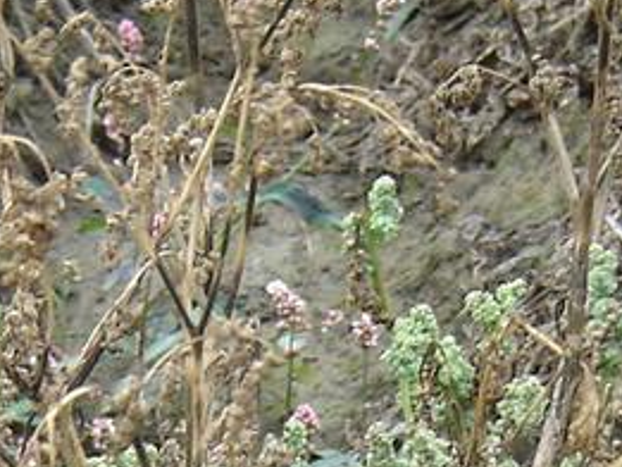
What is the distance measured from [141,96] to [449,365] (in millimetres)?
509

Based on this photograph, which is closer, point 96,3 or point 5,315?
point 5,315

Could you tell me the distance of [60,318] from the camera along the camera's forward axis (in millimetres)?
3933

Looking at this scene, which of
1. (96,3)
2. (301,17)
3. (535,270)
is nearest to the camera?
(301,17)

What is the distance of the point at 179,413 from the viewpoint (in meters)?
2.71

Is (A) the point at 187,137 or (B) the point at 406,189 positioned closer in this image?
(A) the point at 187,137

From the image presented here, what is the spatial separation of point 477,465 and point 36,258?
0.66 m

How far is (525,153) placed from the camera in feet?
13.5

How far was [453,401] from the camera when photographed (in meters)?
2.88

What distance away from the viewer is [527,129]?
416 cm

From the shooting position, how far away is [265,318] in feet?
13.4

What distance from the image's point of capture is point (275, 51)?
2917 millimetres

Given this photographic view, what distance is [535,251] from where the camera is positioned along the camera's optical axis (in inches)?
152

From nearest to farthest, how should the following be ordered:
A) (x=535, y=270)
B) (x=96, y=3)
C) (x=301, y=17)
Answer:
(x=301, y=17) < (x=535, y=270) < (x=96, y=3)

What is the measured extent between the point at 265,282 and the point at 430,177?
33 cm

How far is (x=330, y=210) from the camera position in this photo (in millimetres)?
4224

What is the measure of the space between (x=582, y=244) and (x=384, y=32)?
1814 millimetres

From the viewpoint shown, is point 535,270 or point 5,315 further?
point 535,270

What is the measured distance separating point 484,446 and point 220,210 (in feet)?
1.60

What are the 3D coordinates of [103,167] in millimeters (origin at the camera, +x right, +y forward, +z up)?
(-200, 2446, 63)

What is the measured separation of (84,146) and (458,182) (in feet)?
5.70

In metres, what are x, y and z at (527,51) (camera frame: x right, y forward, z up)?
(0.26, 3.02, 0.22)

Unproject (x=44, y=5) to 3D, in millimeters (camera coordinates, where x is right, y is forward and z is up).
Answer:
(-300, 2850, 256)
